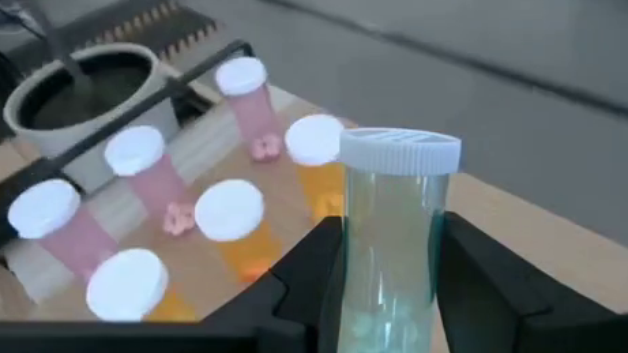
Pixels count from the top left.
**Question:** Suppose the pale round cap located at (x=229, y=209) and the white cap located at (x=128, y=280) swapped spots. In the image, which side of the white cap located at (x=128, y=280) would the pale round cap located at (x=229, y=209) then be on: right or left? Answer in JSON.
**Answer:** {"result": "left"}

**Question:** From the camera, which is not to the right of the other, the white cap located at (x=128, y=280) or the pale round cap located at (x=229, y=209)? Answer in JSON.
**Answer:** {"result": "the white cap"}

